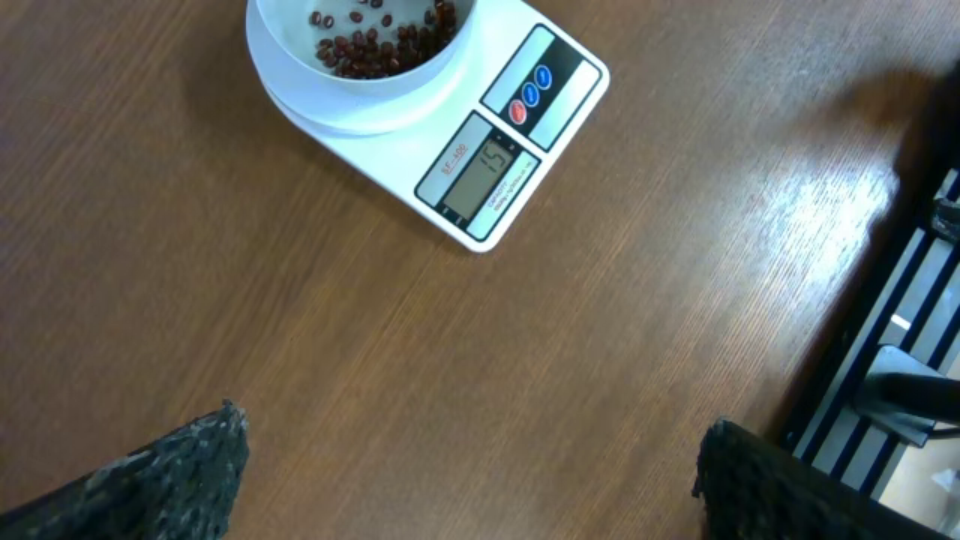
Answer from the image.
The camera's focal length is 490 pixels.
How far must you still advance to be level with the scale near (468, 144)? Round it. Tell me briefly. 0.25 m in the pointing direction.
From where this photo was taken, how far away is the display? Round it. Tell me briefly. Depth: 0.31 m.
